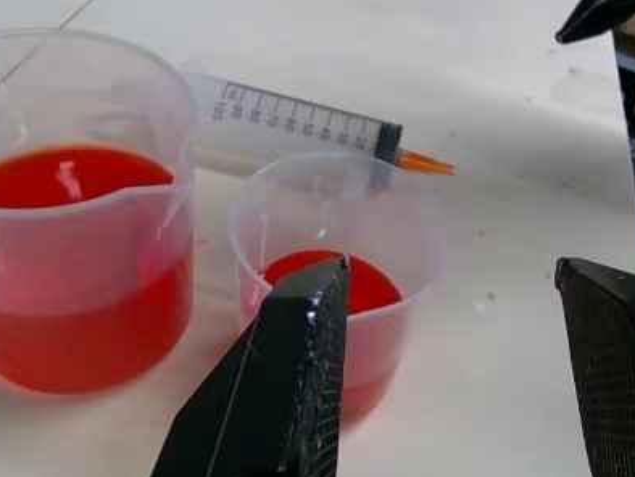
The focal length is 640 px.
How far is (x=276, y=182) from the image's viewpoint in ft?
0.803

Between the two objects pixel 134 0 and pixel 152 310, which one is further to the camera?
pixel 134 0

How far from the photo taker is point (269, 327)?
7.6 cm

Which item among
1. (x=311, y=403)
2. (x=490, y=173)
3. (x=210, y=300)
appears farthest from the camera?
(x=490, y=173)

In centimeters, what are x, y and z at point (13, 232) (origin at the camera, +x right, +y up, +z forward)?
(-8.6, 0.2, 19.2)

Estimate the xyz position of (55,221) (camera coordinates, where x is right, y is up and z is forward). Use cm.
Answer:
(-7.4, 0.5, 19.2)

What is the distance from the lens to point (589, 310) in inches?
3.36

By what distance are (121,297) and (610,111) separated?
15.01 inches

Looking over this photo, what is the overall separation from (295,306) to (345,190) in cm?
18.2

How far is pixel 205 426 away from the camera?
6.7 centimetres

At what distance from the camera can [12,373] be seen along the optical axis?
0.824ft

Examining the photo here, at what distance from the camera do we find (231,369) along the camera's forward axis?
73 mm

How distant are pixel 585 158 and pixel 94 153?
300mm

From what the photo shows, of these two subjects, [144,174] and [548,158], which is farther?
[548,158]

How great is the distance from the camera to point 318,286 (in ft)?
0.282

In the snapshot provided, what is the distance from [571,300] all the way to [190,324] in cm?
21.8

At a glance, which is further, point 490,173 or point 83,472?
point 490,173

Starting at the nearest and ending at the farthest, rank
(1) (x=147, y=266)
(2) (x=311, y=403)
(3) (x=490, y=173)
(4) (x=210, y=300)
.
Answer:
(2) (x=311, y=403), (1) (x=147, y=266), (4) (x=210, y=300), (3) (x=490, y=173)

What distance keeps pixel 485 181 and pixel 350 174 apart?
15.1cm

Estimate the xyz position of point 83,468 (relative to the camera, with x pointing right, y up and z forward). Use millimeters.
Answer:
(-85, -84, 245)

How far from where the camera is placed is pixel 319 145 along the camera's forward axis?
1.097 feet

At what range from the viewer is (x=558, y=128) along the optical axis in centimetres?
42.7

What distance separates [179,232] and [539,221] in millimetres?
218
